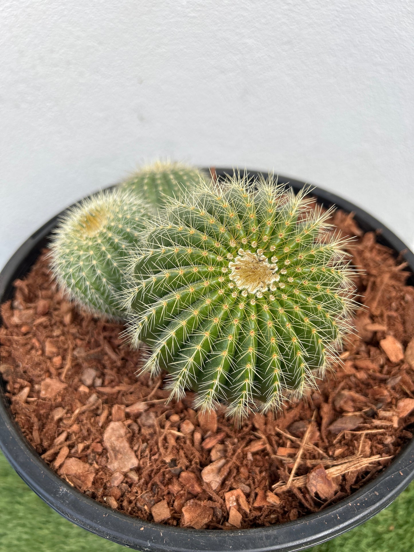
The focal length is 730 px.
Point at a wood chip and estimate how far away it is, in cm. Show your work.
Position in the image: (119, 448)
Edges: (111, 422), (125, 471)
Span in the image = √((125 − 111)² + (471 − 422)²) = 51 px
Real span ≈ 3.0 cm
Distance = focal length × real span ÷ span in the image = 730 × 3.0 ÷ 51 = 42.9 cm
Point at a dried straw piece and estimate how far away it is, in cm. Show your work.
Position in the image: (333, 471)
Edges: (272, 488), (393, 456)
Span in the image = √((393 − 272)² + (488 − 456)²) = 125 px
Real span ≈ 6.9 cm
Distance = focal length × real span ÷ span in the image = 730 × 6.9 ÷ 125 = 40.3 cm
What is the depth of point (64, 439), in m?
0.421
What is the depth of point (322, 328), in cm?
39.1
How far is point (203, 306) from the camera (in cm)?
38.0
